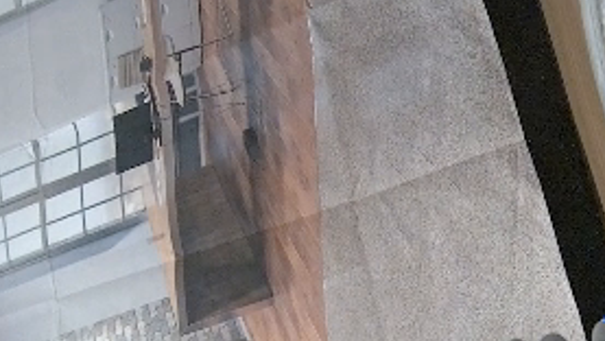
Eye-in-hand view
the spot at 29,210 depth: 29.5 inches.
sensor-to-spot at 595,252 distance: 17.8 inches.
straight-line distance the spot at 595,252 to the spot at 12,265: 28.8 inches.
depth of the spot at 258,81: 25.6 inches.
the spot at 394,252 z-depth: 19.9 inches.
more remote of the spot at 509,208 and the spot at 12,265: The spot at 12,265.
